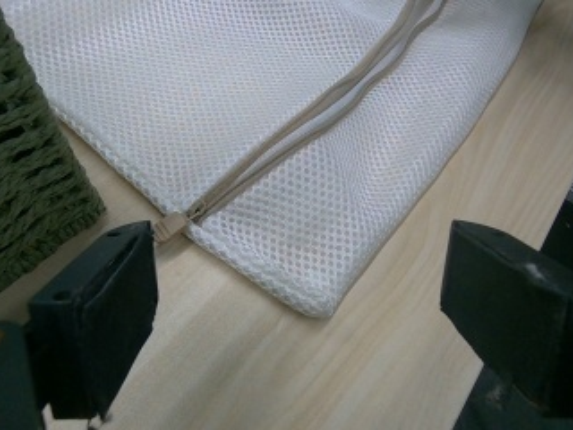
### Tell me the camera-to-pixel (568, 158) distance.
The camera is separated from pixel (568, 158) by 252 millimeters.

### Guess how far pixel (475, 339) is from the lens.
The camera sees pixel (475, 339) at a depth of 86 millimeters.

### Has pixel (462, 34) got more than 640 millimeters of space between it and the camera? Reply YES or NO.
NO

